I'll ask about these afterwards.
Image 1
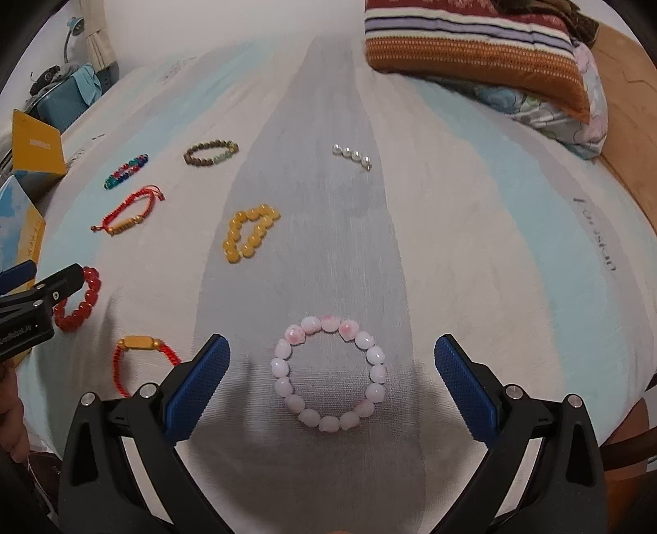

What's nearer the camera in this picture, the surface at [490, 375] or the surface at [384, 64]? surface at [490, 375]
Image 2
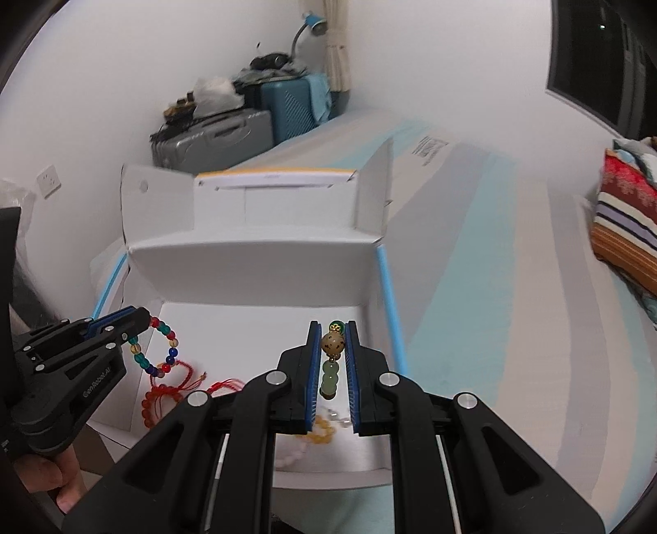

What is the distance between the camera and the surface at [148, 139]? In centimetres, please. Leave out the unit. 67.6
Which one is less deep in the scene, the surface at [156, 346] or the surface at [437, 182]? surface at [156, 346]
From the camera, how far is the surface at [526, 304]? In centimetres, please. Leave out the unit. 36.8
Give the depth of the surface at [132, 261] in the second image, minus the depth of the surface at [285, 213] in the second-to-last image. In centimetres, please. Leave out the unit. 6.0
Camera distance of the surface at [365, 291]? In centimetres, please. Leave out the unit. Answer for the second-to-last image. 17.3
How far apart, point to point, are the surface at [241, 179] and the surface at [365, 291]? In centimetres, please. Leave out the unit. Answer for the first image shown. 16.4
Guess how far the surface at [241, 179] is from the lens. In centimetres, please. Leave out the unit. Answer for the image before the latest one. 22.8
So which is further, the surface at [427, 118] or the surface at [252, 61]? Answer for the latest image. surface at [427, 118]
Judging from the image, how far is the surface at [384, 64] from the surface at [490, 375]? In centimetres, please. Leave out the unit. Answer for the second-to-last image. 76.8
